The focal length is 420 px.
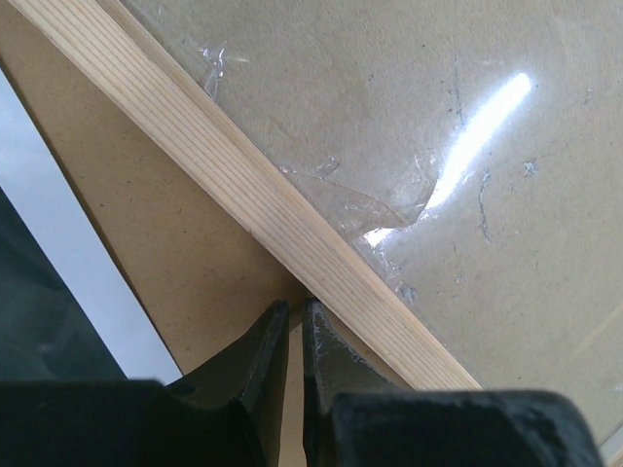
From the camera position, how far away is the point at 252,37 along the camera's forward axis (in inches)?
5.11

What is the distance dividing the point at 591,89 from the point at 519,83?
0.04 metres

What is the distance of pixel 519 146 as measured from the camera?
6.44 inches

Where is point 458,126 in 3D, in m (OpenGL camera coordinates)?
(0.055, 0.040, -0.155)

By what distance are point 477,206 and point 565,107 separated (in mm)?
53

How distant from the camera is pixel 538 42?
0.507 ft

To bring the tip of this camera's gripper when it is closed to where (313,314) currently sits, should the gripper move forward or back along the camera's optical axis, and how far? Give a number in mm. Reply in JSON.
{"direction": "back", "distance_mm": 26}

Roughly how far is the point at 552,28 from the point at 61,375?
214mm

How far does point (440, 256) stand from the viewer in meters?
0.17

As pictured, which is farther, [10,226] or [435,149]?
[435,149]

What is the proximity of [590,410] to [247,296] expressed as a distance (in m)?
0.19

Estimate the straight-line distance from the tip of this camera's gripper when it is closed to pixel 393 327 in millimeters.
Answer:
36

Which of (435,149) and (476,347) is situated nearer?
(435,149)

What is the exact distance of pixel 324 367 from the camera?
3.32 inches

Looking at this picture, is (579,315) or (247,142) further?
(579,315)

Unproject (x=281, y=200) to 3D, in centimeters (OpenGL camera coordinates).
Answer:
(-0.9, 1.0, -12.6)

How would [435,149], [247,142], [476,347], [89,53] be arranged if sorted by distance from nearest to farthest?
[89,53], [247,142], [435,149], [476,347]

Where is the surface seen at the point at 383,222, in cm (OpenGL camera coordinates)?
(2.7, 0.4, -15.7)

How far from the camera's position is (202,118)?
11.5cm

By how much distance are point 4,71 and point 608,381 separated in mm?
284

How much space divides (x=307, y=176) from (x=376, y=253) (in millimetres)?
40

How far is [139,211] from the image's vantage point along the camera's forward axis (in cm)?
13.2

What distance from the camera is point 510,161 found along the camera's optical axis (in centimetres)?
16.4

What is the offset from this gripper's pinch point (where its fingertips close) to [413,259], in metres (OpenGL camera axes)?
(0.045, 0.016, -0.016)

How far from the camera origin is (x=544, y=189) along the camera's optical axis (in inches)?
6.75

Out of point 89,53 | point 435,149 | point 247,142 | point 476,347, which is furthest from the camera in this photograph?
point 476,347

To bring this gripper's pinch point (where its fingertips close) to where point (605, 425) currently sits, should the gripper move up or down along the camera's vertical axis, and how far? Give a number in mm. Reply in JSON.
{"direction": "down", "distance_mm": 78}
